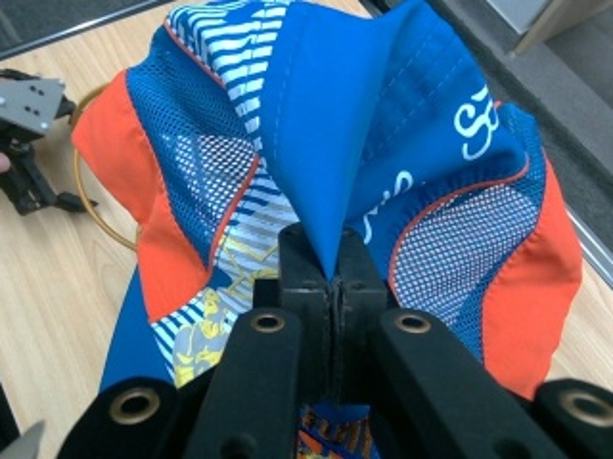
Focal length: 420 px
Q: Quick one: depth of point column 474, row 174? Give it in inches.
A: 5.0 in
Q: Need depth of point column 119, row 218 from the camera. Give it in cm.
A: 43.8 cm
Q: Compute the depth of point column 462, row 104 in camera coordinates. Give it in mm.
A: 115 mm
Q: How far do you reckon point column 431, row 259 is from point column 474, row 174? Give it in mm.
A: 28 mm
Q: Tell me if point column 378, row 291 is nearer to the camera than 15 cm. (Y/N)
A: Y
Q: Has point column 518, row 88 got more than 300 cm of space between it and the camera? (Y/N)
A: N
